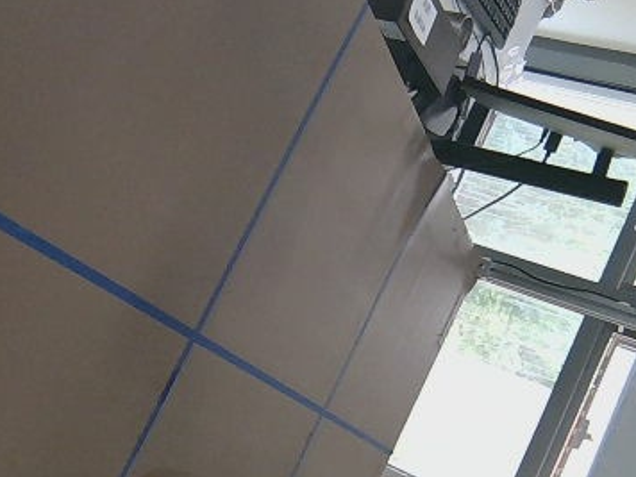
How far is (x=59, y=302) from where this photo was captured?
63.3 cm

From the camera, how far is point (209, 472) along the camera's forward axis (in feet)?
3.027

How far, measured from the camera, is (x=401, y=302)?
1276 millimetres

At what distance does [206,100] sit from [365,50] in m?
0.275

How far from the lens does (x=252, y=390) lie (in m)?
0.951

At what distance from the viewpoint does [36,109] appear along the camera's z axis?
1.833ft

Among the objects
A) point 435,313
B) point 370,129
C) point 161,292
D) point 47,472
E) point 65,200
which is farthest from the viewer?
point 435,313

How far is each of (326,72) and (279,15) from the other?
4.57 inches

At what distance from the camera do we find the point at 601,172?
1295 mm

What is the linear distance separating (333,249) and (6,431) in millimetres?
491

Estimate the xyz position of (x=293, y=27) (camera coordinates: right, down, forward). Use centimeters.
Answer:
(-2.3, -19.7, 79.7)

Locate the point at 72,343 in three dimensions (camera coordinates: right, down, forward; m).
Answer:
(-0.199, 0.085, 0.659)

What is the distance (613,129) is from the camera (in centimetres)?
105.2

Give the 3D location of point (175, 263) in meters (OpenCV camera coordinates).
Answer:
(-0.129, 0.023, 0.747)

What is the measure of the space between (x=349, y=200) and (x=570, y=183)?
46.9 cm

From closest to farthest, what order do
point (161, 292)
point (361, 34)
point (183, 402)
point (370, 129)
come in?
point (161, 292), point (183, 402), point (361, 34), point (370, 129)

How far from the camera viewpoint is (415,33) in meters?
1.116

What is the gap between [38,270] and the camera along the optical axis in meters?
0.603

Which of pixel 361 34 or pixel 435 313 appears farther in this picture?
pixel 435 313

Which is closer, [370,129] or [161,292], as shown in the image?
[161,292]

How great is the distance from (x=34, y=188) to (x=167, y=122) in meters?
0.140

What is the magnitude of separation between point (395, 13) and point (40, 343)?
2.128 feet
